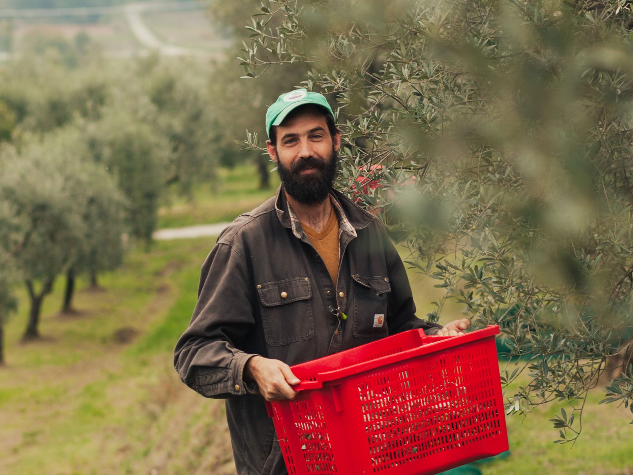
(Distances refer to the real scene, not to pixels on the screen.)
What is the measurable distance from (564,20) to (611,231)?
1.07 m

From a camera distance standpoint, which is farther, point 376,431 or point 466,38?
point 466,38

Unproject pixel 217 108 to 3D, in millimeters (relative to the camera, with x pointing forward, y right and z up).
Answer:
(31521, -4116, 5343)

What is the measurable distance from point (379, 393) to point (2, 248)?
2245cm

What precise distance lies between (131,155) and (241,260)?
28532 mm

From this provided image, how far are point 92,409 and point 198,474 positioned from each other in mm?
9734

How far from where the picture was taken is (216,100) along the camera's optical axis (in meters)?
30.8

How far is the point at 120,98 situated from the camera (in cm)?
3393

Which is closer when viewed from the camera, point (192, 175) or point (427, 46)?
point (427, 46)

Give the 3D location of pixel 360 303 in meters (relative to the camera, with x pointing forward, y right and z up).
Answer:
(3.49, 0.20, -0.30)

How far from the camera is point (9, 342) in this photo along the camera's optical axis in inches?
1037

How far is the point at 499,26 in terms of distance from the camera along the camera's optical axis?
4.02 metres

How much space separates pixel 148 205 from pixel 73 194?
5.39m

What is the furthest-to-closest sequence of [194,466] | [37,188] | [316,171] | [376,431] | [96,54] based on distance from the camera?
[96,54] → [37,188] → [194,466] → [316,171] → [376,431]

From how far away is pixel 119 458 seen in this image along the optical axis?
14.9 metres

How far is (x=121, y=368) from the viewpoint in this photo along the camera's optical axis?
22503 mm

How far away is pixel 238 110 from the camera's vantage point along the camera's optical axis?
89.4 feet

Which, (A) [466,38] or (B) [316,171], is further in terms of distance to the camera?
(A) [466,38]

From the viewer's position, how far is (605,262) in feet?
12.5

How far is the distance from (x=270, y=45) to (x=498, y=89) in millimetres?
1732

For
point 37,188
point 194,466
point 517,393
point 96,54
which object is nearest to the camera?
point 517,393

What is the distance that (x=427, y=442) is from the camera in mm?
2954

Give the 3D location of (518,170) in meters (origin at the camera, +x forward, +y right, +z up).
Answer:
(3.82, 1.00, 0.33)
